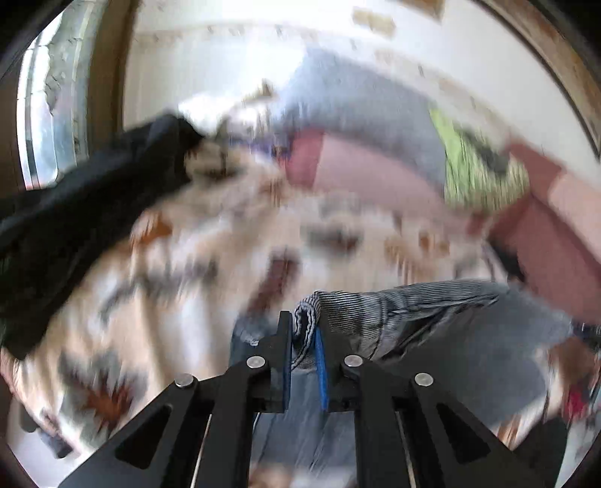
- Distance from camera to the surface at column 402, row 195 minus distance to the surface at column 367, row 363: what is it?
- Approximately 59.8 centimetres.
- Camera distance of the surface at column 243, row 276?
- Approximately 34.3 centimetres.
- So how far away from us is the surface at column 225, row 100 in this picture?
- Approximately 56.2 centimetres.
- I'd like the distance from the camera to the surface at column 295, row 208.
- Approximately 53.9 centimetres.
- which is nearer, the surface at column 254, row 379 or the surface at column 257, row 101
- The surface at column 254, row 379.
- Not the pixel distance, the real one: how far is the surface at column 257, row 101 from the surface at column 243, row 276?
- Approximately 56.8 centimetres.
